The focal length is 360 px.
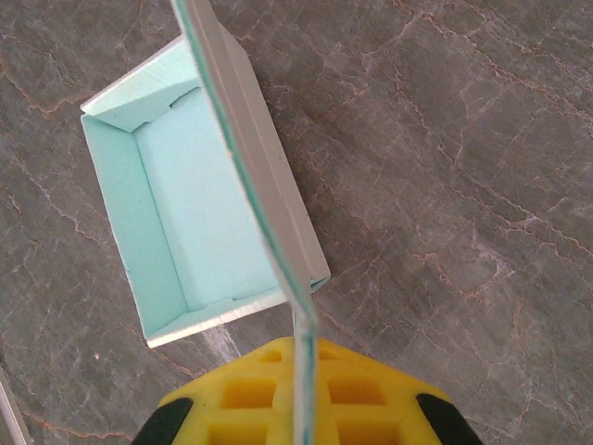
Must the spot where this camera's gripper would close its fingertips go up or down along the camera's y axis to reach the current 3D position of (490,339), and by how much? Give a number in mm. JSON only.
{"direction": "down", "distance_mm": 32}

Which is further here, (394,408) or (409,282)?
(409,282)

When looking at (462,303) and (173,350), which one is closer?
(462,303)

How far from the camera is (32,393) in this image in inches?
10.28

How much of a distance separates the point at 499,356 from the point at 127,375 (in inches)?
9.31

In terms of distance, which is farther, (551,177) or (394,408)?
(551,177)

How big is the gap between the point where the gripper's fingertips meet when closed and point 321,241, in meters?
0.134

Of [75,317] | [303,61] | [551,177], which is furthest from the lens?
[75,317]

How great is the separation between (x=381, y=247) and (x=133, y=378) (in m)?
0.188

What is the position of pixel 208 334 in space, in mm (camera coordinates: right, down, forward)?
(-60, 75, 236)

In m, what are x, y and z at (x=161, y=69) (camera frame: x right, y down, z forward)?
(-0.081, -0.088, 0.211)

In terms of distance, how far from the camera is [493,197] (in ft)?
0.677

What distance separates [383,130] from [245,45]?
11.2cm

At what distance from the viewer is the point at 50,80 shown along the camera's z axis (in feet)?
0.913

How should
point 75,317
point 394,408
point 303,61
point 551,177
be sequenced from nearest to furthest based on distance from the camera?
1. point 394,408
2. point 551,177
3. point 303,61
4. point 75,317

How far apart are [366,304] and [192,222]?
0.123 meters

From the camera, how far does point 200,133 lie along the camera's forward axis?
24.0 cm

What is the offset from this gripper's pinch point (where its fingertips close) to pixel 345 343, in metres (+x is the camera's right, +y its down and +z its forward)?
(0.027, 0.039, 0.124)

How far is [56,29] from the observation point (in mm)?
280

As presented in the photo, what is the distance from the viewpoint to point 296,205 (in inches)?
8.49

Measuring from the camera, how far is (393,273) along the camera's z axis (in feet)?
0.704

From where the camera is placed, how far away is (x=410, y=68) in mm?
221

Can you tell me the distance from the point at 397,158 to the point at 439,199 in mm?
34

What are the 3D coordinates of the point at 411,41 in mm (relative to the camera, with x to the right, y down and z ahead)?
(69, -110, 222)

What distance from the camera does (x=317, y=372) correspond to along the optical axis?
0.237 feet

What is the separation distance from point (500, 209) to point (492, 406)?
0.109 m

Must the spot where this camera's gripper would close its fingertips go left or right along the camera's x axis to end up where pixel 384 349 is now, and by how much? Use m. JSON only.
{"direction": "right", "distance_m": 0.050}
